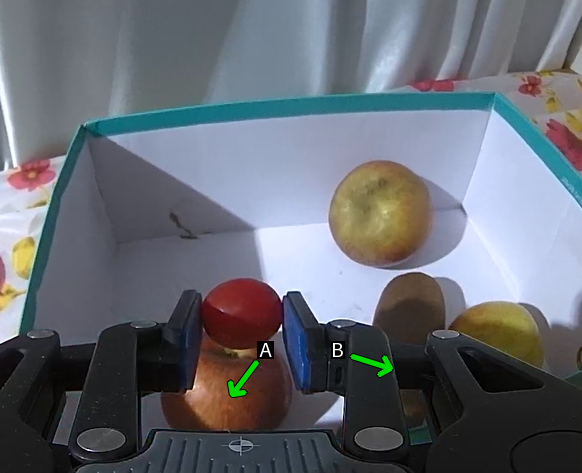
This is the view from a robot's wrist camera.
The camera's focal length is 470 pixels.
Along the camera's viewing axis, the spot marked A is 209 millimeters out.
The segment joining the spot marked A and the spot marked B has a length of 139 millimeters.
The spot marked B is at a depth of 87 millimeters.
